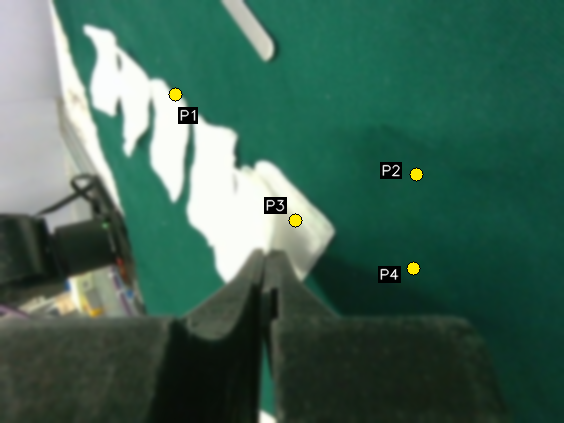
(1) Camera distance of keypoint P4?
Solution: ~11.0 centimeters
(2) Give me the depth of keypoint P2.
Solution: ~10.2 centimeters
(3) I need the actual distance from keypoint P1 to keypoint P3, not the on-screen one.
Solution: ~12.2 centimeters
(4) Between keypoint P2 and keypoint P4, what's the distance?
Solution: ~3.0 centimeters
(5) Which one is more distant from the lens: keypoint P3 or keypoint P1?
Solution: Keypoint P1
